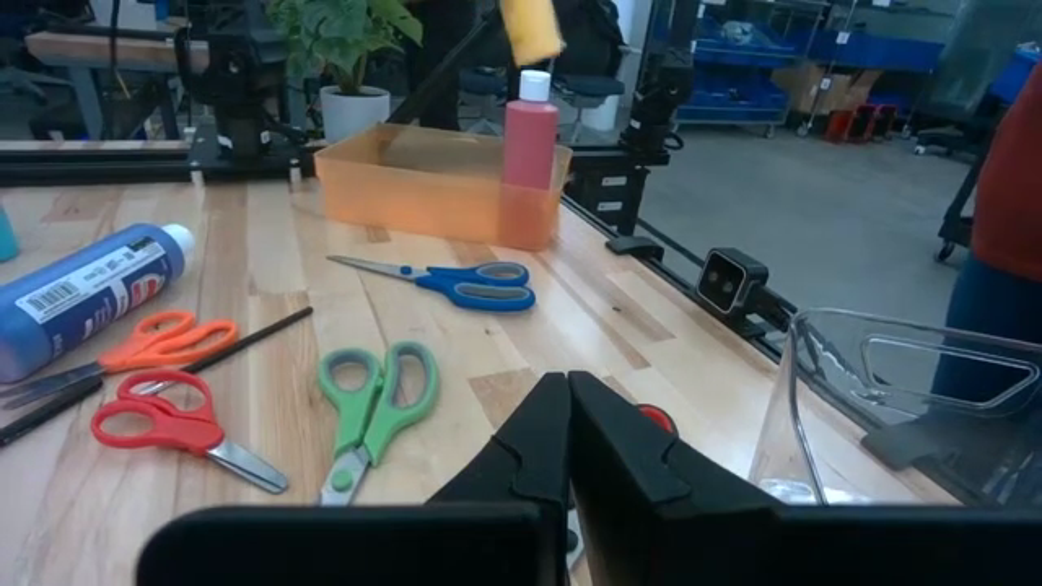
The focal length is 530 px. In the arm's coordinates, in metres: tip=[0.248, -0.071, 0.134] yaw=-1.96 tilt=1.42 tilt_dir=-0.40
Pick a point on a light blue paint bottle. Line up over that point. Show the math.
Light blue paint bottle: pixel (70, 298)
Where the gripper would land: below the image
Error right in the image ≈ -0.283 m
Error up in the image ≈ 0.195 m
Image right, in the arm's axes = (cos(yaw), sin(yaw)) = (cos(-1.96), sin(-1.96)) = (-0.379, -0.925)
Image up, in the arm's axes = (-sin(yaw), cos(yaw)) = (0.925, -0.379)
Move = error right × image right + error up × image up = -0.283 × (-0.379, -0.925) + 0.195 × (0.925, -0.379) = (0.288, 0.188) m
Target = tip + move = (0.248, -0.071) + (0.288, 0.188) = (0.536, 0.117) m
Distance to move = √(0.288² + 0.188²) = 0.344 m
Lined up before moving (within 0.02 m)? 0.344 ≥ 0.02, so no
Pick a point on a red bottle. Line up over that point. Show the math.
Red bottle: pixel (526, 204)
Where the gripper would land: below the image
Error right in the image ≈ -0.001 m
Error up in the image ≈ 0.407 m
Image right, in the arm's axes = (cos(yaw), sin(yaw)) = (cos(-1.96), sin(-1.96)) = (-0.379, -0.925)
Image up, in the arm's axes = (-sin(yaw), cos(yaw)) = (0.925, -0.379)
Move = error right × image right + error up × image up = -0.001 × (-0.379, -0.925) + 0.407 × (0.925, -0.379) = (0.377, -0.153) m
Target = tip + move = (0.248, -0.071) + (0.377, -0.153) = (0.625, -0.224) m
Distance to move = √(0.377² + (-0.153)²) = 0.407 m
Lined up before moving (within 0.02 m)? 0.407 ≥ 0.02, so no
